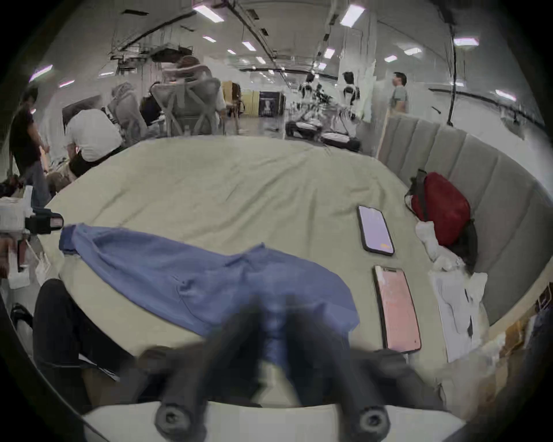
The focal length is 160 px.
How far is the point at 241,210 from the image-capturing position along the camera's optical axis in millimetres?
362

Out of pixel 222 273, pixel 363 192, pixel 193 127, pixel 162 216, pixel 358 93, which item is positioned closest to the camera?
pixel 222 273

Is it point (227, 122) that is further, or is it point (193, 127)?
point (227, 122)

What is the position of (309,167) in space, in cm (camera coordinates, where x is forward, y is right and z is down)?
(61.3, 13.0, -21.3)

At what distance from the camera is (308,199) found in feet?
1.389

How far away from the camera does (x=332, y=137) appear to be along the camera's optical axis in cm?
247.3

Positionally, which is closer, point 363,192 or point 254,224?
point 254,224

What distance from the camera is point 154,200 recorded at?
1.186 feet

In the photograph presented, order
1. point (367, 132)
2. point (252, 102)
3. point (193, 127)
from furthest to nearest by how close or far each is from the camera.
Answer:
point (252, 102) > point (367, 132) > point (193, 127)

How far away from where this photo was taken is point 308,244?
303 millimetres

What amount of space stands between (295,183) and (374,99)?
3430 mm

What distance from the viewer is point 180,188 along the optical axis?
0.418 m

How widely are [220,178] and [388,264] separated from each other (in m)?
0.497

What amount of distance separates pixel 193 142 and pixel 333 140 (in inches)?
92.33

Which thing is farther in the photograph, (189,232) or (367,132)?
(367,132)

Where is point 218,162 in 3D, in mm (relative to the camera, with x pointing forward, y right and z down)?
(589, -227, -231)

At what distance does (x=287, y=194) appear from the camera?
43.2 cm

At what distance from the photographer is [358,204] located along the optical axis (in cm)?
43.6

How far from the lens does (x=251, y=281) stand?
0.583 ft

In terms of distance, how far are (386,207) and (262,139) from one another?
79.8 centimetres

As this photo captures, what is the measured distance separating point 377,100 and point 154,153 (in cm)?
347.8

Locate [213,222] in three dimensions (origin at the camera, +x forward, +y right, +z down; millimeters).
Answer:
(322, -129, 3)

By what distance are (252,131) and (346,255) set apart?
4022 mm
